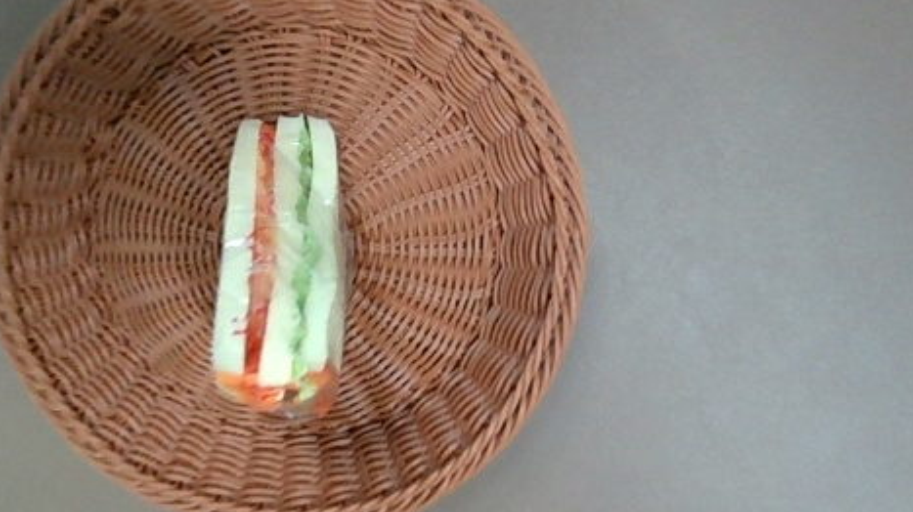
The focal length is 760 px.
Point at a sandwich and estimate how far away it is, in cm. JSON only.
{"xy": [278, 260], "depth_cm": 30.7}
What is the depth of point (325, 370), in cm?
29.8
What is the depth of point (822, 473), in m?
0.414
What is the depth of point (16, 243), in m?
0.374
